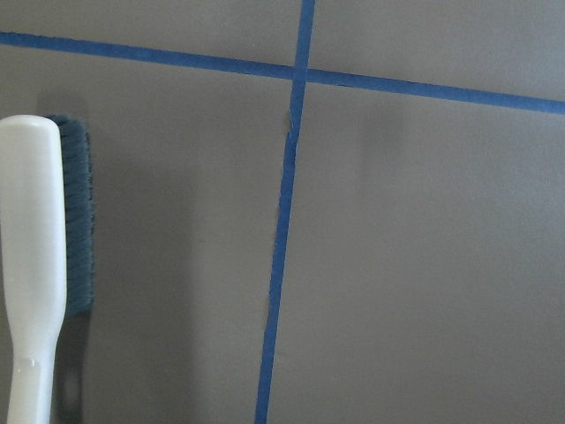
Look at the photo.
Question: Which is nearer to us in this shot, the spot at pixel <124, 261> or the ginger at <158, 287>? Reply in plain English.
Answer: I can't see the ginger here.

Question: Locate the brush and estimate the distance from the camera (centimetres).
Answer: <35, 230>, 27 cm

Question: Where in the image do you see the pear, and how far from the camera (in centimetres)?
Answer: I can't tell, because I don't see any pear.

